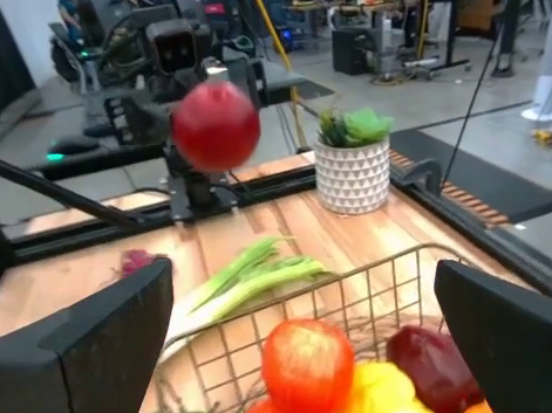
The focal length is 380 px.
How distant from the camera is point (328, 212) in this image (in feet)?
2.274

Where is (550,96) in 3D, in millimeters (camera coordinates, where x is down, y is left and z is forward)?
(-854, -2130, 2931)

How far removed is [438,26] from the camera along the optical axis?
455.2cm

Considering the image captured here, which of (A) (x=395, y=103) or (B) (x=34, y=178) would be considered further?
(A) (x=395, y=103)

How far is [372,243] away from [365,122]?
0.655ft

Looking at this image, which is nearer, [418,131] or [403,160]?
[403,160]

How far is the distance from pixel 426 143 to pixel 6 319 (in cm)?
283.8

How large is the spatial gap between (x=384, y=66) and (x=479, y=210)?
305.9cm

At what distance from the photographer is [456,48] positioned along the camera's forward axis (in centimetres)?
504.0

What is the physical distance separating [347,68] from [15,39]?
432.8 cm

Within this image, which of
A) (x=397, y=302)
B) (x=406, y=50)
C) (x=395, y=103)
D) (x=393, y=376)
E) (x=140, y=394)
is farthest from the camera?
(x=406, y=50)

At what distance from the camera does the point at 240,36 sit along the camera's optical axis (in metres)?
1.333

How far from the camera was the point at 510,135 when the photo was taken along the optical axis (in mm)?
2871

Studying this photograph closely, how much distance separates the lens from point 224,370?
0.429 meters

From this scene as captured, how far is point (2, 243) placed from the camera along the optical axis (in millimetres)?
634

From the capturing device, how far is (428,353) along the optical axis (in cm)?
32.6

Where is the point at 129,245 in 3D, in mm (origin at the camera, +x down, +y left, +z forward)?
(69, 260, 672)

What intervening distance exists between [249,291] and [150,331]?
416 mm

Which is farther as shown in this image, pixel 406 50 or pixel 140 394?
pixel 406 50

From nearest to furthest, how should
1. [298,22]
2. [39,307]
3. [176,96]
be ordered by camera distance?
[176,96]
[39,307]
[298,22]

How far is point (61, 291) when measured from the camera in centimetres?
58.0

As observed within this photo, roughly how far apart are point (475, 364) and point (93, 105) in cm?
138.3

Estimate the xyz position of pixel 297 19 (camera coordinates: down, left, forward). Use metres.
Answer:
(-2.842, -0.323, 5.756)
